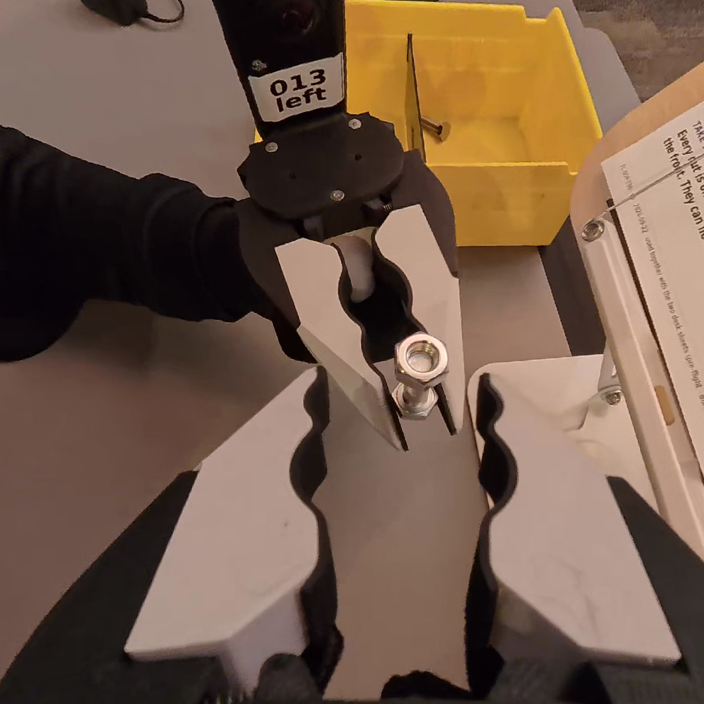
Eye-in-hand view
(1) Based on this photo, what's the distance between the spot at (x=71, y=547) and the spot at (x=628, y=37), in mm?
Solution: about 2393 millimetres
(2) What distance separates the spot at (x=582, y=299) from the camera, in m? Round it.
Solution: about 0.43 metres
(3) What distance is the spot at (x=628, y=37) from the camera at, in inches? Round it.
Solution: about 74 inches
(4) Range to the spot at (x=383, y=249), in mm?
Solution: about 206 millimetres
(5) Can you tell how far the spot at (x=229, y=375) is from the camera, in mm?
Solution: about 407 millimetres
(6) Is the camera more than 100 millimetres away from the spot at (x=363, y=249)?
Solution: yes
